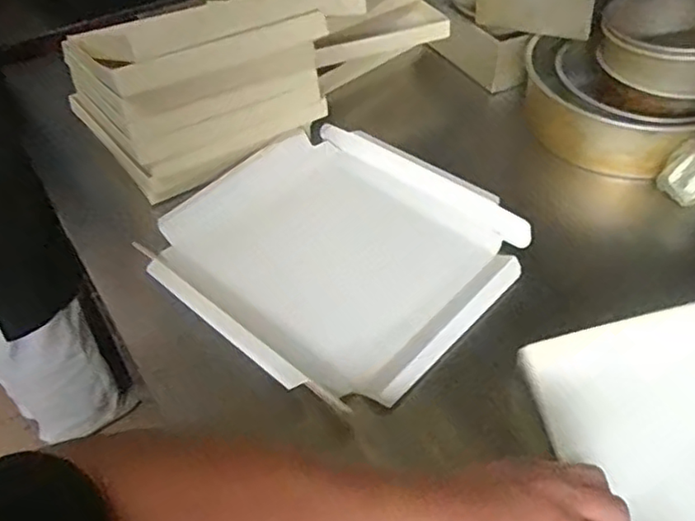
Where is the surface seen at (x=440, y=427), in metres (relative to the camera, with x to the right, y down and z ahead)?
(0.083, 0.149, 0.572)

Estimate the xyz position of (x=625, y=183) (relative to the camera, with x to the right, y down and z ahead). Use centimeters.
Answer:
(34.0, -9.5, 78.6)

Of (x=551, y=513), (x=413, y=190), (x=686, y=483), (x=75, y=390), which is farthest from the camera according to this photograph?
(x=75, y=390)

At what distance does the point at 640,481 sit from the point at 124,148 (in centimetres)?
57.5

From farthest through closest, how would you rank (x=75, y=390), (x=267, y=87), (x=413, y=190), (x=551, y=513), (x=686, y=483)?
(x=75, y=390)
(x=413, y=190)
(x=267, y=87)
(x=686, y=483)
(x=551, y=513)

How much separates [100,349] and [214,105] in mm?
652

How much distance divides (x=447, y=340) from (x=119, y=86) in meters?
0.38

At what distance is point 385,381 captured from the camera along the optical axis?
559mm

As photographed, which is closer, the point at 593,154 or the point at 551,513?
the point at 551,513

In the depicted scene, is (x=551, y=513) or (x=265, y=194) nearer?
(x=551, y=513)

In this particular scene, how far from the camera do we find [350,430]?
55.8cm

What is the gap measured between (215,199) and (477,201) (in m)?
0.30

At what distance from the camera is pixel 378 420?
0.56m

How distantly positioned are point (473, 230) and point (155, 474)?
1.362 feet

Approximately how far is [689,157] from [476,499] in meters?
0.48

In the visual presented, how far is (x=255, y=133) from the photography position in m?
0.73

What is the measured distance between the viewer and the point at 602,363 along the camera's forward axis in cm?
54.5

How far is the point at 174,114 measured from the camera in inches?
25.20

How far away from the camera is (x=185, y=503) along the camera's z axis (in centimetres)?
43.9

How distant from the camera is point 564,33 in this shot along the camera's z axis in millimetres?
837

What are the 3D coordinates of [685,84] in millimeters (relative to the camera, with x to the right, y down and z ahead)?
(384, -200, 729)

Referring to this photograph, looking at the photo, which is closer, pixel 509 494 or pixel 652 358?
pixel 509 494

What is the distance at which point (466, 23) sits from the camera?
34.52 inches
